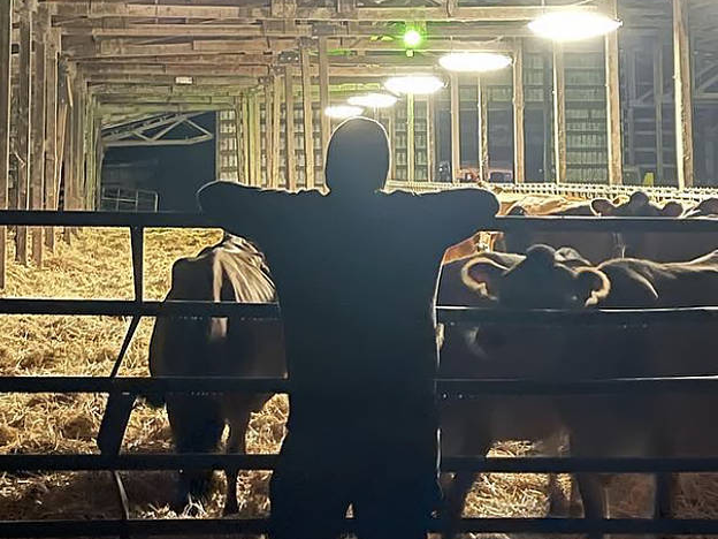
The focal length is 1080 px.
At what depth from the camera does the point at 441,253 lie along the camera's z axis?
2.97 meters

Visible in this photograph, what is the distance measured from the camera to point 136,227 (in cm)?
385

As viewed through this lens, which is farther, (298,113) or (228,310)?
(298,113)

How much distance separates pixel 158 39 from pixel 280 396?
1623cm

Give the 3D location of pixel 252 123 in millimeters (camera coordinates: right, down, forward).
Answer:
(-3099, -4247, 31510)

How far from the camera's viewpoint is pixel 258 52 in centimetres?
2352

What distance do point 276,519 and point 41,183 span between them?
16.2m

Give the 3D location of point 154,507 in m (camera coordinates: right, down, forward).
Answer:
(-1.08, 1.26, 5.73)

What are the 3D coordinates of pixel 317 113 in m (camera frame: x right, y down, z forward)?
(-1.35, -5.03, 34.84)

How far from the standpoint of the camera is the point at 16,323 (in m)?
11.0

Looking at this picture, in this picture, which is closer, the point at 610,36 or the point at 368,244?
the point at 368,244

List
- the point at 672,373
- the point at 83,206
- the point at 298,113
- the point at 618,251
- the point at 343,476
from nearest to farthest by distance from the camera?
the point at 343,476
the point at 672,373
the point at 618,251
the point at 83,206
the point at 298,113

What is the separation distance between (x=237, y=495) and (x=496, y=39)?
62.0 feet

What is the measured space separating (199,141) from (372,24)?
24152 millimetres

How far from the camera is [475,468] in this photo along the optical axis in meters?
3.84

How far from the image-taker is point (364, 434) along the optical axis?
9.37 ft

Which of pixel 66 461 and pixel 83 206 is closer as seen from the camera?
pixel 66 461

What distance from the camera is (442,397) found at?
13.9 feet

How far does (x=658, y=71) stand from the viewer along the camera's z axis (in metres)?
28.9

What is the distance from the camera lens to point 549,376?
15.9 feet

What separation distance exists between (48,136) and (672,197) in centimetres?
1281

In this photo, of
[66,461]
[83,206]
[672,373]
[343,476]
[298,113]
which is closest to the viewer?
[343,476]

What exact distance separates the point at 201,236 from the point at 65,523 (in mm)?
18510
